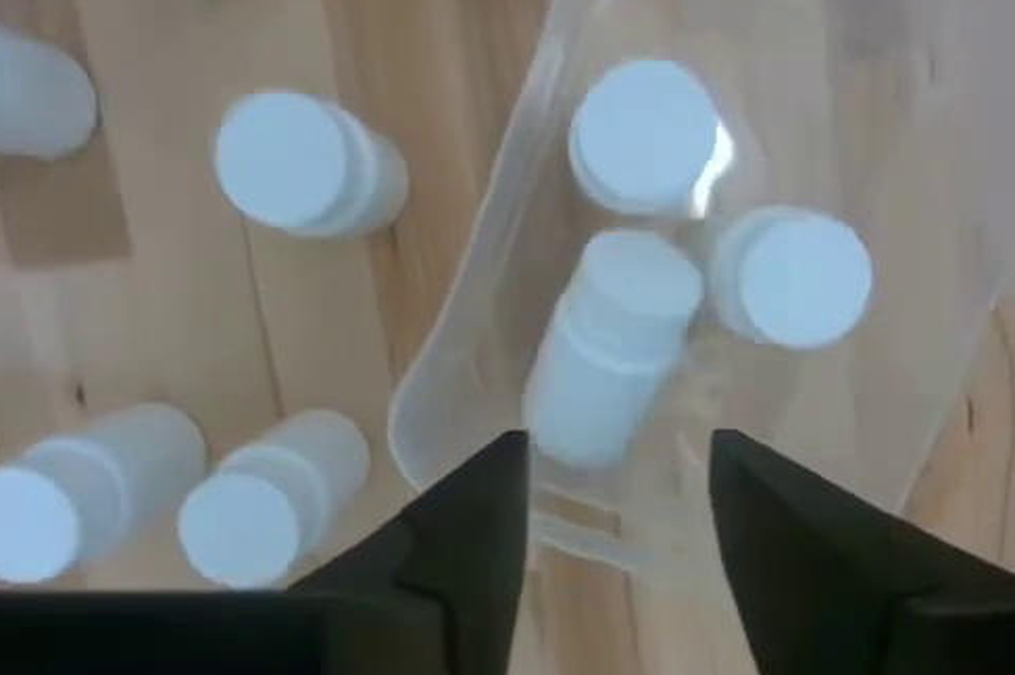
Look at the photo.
Query: Compared to 7cm, is the cap at pixel (x=645, y=119) wider? (Y/N)
Result: N
